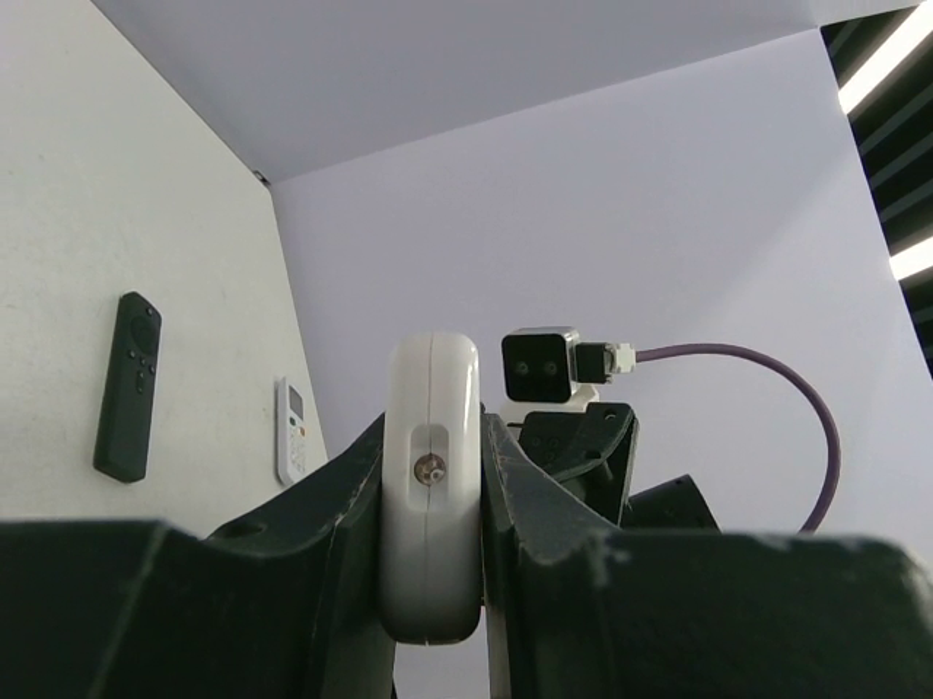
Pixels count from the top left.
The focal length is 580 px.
Question: Would a left-to-right scan of this photo reach the black remote located at (127,386) before the white remote located at (293,431)?
Answer: yes

Question: If the camera focused exactly on the black remote located at (127,386), would the white remote located at (293,431) be blurred because it lies behind the focus or in front of the focus?
Answer: behind the focus

Question: Which of the black remote located at (127,386) or the white remote located at (293,431) could a straight wire from the camera reach only using the longer length?
Answer: the white remote

Question: Which side of the frame, left or right, is free of the white remote located at (293,431)?
Answer: right

